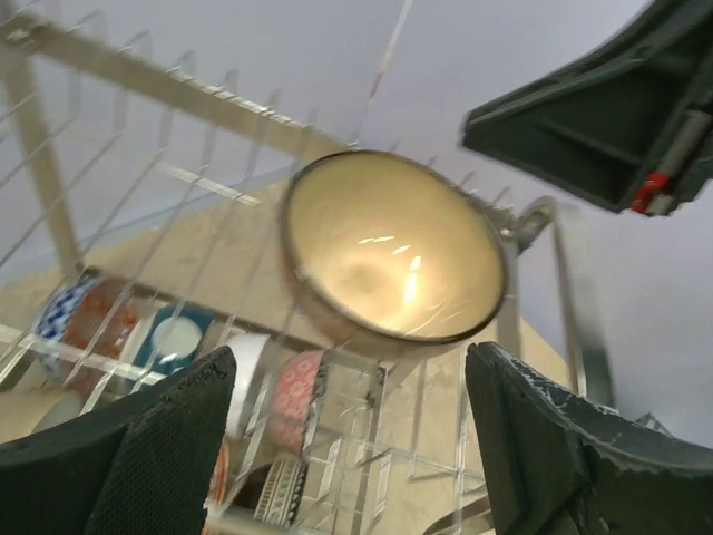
> At what distance from the camera does the surface at column 201, row 154 appear, in cm? Leave out the unit.
70.7
> How far from the surface at column 12, row 221 is the surface at column 80, row 41, in cm? Leave out the unit.
33.9
> In this picture, how far from the camera is the surface at column 80, row 41, in cm? Leave out the unit.
32.5
